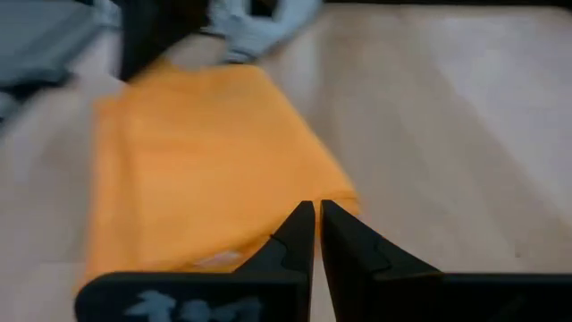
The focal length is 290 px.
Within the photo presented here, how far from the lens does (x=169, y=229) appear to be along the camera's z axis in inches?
6.57

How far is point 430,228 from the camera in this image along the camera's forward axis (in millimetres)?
185

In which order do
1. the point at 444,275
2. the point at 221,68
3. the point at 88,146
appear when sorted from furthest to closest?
the point at 221,68 > the point at 88,146 > the point at 444,275

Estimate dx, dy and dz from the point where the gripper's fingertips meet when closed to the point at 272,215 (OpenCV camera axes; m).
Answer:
(-0.020, 0.014, 0.069)

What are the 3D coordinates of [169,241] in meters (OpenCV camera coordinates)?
(-0.066, 0.044, 0.161)

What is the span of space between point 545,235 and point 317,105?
0.633ft

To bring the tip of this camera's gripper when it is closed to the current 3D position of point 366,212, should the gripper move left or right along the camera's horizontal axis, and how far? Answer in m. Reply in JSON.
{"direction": "right", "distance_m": 0.042}

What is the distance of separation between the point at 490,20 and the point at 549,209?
391mm

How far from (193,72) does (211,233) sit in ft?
0.657

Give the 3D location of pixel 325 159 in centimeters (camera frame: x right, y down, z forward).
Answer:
(2.8, -0.2, 21.5)

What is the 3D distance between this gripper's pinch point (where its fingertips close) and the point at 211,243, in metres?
0.079

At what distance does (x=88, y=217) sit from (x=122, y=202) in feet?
0.079

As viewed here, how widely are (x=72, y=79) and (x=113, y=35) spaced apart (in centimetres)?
11.5

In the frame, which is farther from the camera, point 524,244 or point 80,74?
point 80,74

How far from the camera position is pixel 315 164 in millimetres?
212

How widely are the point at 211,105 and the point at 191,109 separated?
0.056 feet

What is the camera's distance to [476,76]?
12.86 inches

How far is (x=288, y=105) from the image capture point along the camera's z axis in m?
0.257

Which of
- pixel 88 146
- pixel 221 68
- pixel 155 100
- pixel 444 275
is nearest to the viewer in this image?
pixel 444 275

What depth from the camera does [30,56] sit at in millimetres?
330

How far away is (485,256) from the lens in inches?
6.79

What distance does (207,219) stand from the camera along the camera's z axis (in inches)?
6.78

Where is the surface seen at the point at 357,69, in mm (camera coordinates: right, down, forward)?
(79, -106, 330)

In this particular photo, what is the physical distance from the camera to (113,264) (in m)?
0.155

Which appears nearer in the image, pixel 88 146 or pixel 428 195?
pixel 428 195

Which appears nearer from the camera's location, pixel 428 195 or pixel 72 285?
pixel 72 285

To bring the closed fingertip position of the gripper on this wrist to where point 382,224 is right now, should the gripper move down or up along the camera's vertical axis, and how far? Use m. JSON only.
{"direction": "down", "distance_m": 0.021}
